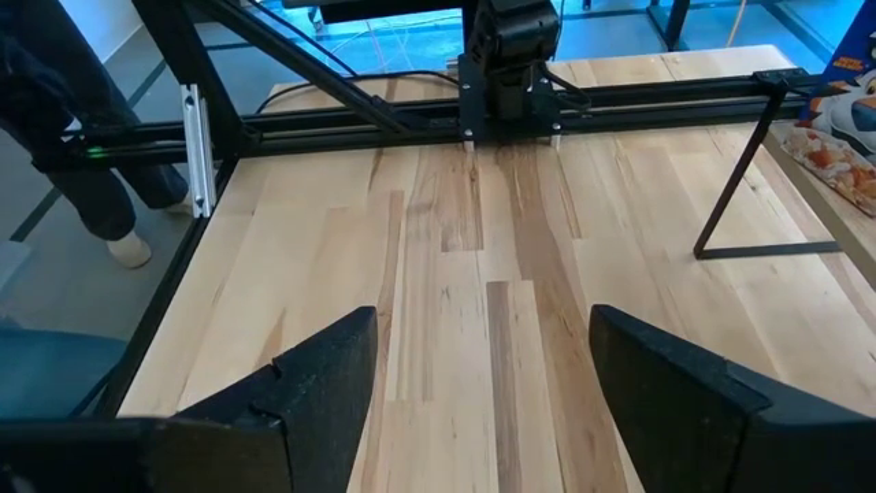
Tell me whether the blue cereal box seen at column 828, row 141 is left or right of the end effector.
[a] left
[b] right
[b]
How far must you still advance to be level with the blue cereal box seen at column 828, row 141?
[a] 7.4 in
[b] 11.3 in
[a]
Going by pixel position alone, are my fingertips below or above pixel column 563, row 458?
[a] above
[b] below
[a]
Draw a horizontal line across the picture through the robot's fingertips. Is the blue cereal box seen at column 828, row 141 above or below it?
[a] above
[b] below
[a]
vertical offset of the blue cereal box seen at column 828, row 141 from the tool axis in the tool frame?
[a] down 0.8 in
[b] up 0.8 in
[b]
